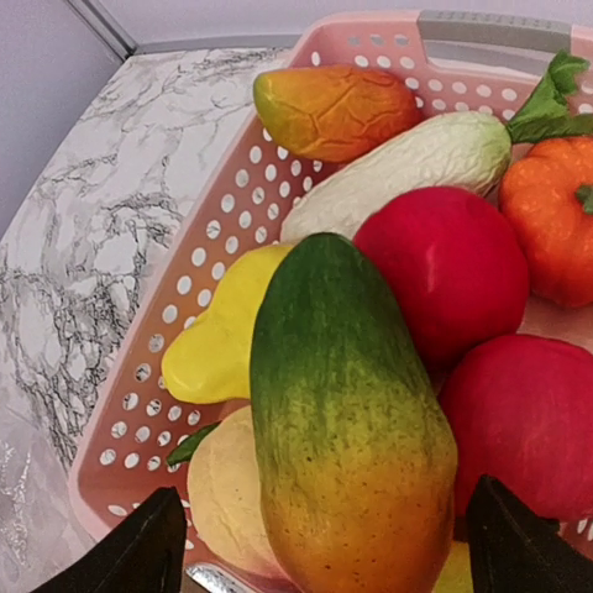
Okay so which is closer to the fingers, the long green-and-orange fruit near column 346, row 420 or the orange pumpkin near column 581, row 235? Reply in plain English.
Among the long green-and-orange fruit near column 346, row 420 and the orange pumpkin near column 581, row 235, the end effector's fingertips are closer to the long green-and-orange fruit.
Is the smaller orange-and-green fruit near column 334, row 109 higher or lower than the gripper's aim point in the wrist camera, and by what distance? Reply in plain English.
In the gripper frame, the vertical correction needed to align with the smaller orange-and-green fruit near column 334, row 109 is 81 millimeters up.
How much lateral travel brings the tool tip in line with the white radish near column 408, row 167? Reply in plain English.
The off-center distance of the white radish near column 408, row 167 from the gripper centerline is 39 millimeters right.
What forward advance puts the fingertips level with the yellow pepper near column 210, row 352? Reply in plain English.
In the gripper's forward direction, the gap from the tips to the yellow pepper near column 210, row 352 measures 83 millimeters.
If the jaws kept going straight ahead, would they pass within 20 millimeters of the yellow pepper near column 210, row 352?
no
What is the depth gap between the gripper fingertips and the smaller orange-and-green fruit near column 334, row 109, along the approach direction only? Reply in plain English.
Measured along the approach axis, the fingertips are short of the smaller orange-and-green fruit near column 334, row 109 by 141 millimeters.
By how much should the gripper move forward to bring its tips level with the white radish near column 408, row 167? Reply in plain English.
Measured along the approach axis, the fingertips are short of the white radish near column 408, row 167 by 133 millimeters.
Quick one: lateral offset from the jaws to the smaller orange-and-green fruit near column 334, row 109? Reply in plain English.
The left-right offset of the smaller orange-and-green fruit near column 334, row 109 with respect to the end effector is 5 millimeters right.
